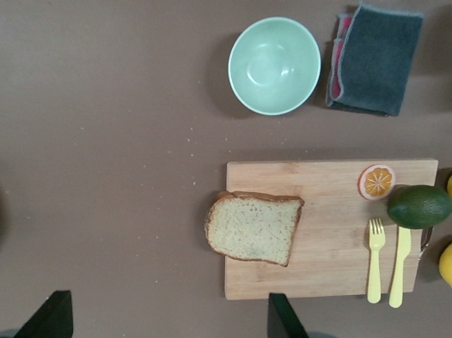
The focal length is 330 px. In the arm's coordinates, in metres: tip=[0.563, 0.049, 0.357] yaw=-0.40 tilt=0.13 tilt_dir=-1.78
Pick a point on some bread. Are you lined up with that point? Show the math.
Bread: at (249, 226)
Spot straight below the gripper: (179, 162)
Offset right in the picture ≈ 0.105 m
Offset up in the picture ≈ -0.097 m
Picture right, in the arm's axes = (cos(yaw), sin(yaw)) = (cos(-0.40), sin(-0.40)) = (0.921, -0.389)
Picture up, in the arm's axes = (-sin(yaw), cos(yaw)) = (0.389, 0.921)
Move = offset right · picture right + offset up · picture up = 0.105 · (0.921, -0.389) + (-0.097) · (0.389, 0.921) = (0.059, -0.130) m
New position = tip + move = (0.563, 0.049) + (0.059, -0.130) = (0.622, -0.081) m
Length of the move = √(0.059² + (-0.130)²) = 0.143 m
Lined up (within 0.02 m)? 0.143 ≥ 0.02, so no
